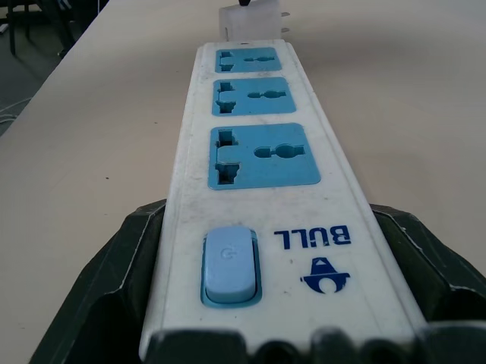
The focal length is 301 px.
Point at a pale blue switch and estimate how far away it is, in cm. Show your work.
Position in the image: (228, 263)
Edges: (229, 227), (229, 304)
Span in the image = 304 − 227 = 77 px
Real span ≈ 1.7 cm
Depth = focal length × real span / span in the image = 301 × 1.7 / 77 = 6.6 cm
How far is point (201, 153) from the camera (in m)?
0.092
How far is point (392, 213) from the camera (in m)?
0.078
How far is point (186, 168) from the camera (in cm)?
8.8
